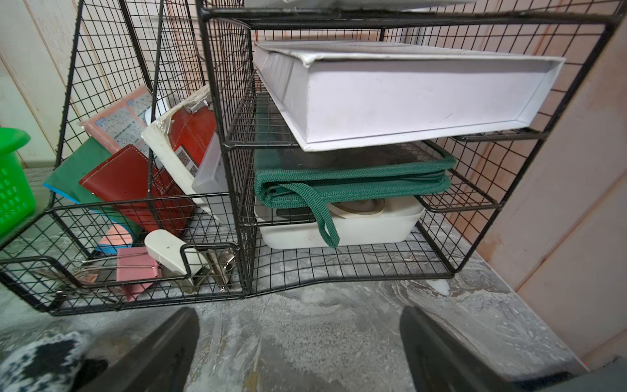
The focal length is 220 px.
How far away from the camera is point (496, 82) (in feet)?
0.438

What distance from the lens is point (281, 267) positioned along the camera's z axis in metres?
0.246

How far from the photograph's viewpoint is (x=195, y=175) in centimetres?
23.8

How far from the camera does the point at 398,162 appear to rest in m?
0.182

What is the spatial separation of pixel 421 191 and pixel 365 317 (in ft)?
0.392

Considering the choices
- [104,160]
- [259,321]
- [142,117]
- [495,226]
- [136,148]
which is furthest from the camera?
[142,117]

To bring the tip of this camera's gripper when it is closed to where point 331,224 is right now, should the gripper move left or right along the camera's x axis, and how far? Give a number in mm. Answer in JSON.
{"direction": "right", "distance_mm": 22}

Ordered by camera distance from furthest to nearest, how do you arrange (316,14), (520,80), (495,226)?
(495,226), (520,80), (316,14)

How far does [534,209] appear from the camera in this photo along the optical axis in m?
0.248

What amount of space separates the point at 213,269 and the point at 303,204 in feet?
0.397

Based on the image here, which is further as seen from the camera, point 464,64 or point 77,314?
point 77,314

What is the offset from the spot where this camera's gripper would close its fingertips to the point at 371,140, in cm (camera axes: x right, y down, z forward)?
(4.0, -8.0, 3.4)

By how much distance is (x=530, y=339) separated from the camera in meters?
0.191

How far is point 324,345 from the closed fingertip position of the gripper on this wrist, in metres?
0.117

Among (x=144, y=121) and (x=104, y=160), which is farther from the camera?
(x=144, y=121)

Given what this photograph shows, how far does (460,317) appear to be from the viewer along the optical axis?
20.6 centimetres

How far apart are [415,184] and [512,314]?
6.20 inches

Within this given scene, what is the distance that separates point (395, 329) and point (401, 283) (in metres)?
0.170

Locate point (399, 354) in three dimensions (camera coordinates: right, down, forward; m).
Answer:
(0.037, 0.057, 0.083)

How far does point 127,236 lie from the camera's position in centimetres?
25.3

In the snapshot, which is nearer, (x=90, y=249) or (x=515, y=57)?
(x=515, y=57)

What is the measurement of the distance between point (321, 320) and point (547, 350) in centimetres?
19.2

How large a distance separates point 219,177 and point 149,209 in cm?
8.4

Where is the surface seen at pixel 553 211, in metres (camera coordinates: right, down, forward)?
(0.266, 0.018, 0.232)

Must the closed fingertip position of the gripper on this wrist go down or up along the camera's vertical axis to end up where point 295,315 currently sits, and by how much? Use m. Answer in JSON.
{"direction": "down", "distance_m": 0.056}

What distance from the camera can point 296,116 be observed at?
0.138m

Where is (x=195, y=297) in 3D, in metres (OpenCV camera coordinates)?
(-0.104, 0.094, 0.213)
